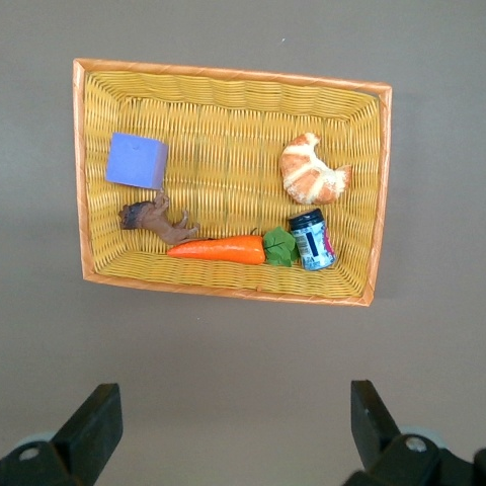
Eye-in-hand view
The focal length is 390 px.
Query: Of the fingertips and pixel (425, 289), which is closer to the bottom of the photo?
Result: The fingertips
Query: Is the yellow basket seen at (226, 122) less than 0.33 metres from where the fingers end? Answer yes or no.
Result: No
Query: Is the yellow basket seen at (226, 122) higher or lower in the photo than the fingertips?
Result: Higher
